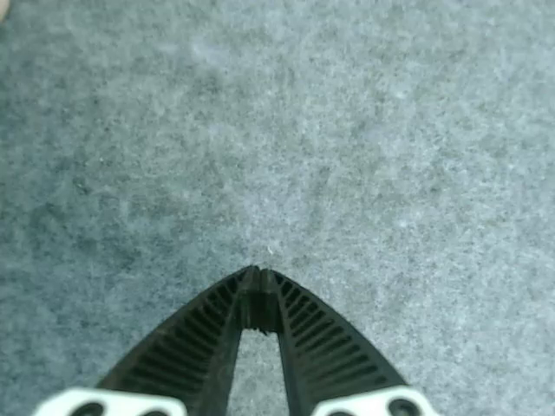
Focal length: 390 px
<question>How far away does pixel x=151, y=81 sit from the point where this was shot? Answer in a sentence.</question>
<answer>The camera sees pixel x=151, y=81 at a depth of 137mm.</answer>
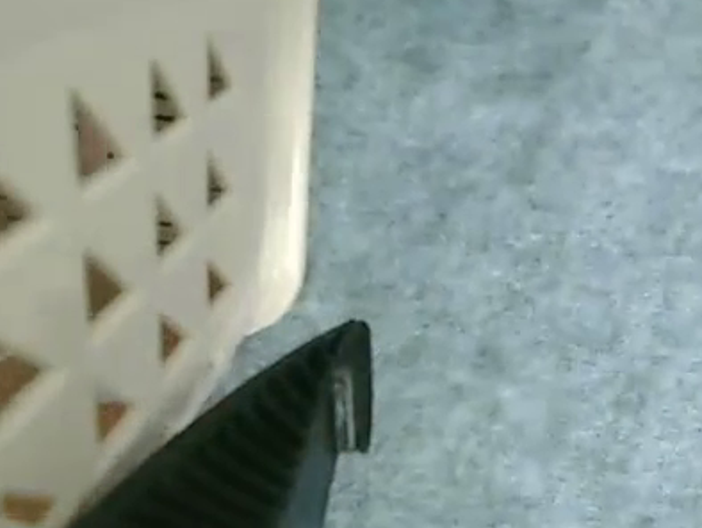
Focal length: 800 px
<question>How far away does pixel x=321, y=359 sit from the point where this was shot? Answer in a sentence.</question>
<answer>The camera sees pixel x=321, y=359 at a depth of 116mm.</answer>
